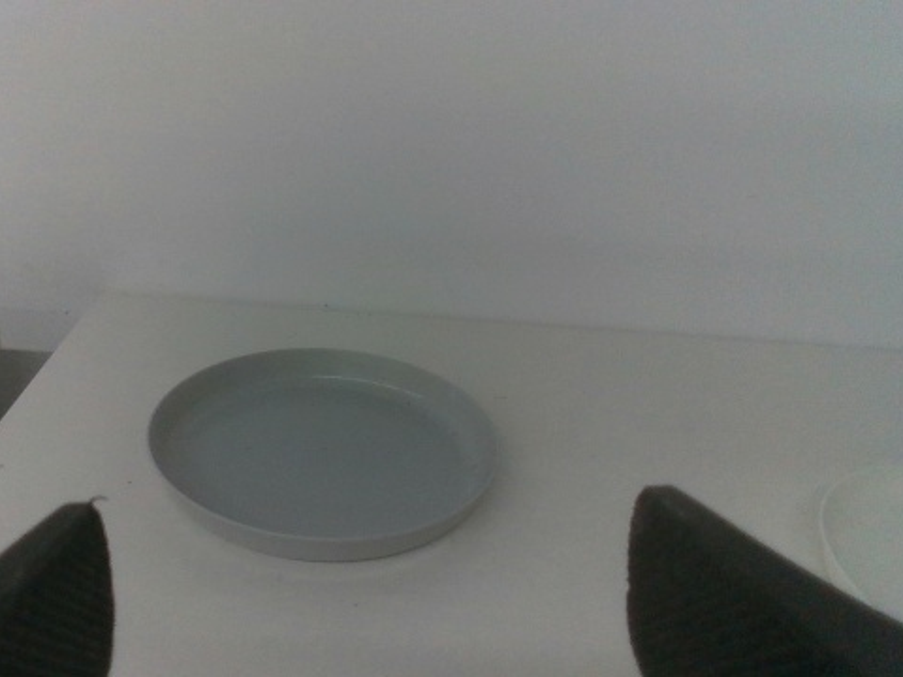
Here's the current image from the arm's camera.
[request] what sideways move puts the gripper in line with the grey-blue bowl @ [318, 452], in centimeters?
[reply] left: 1.6
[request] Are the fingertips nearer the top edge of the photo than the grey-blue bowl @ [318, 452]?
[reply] no
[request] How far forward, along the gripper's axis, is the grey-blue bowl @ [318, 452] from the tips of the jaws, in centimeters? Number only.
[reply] 30.9
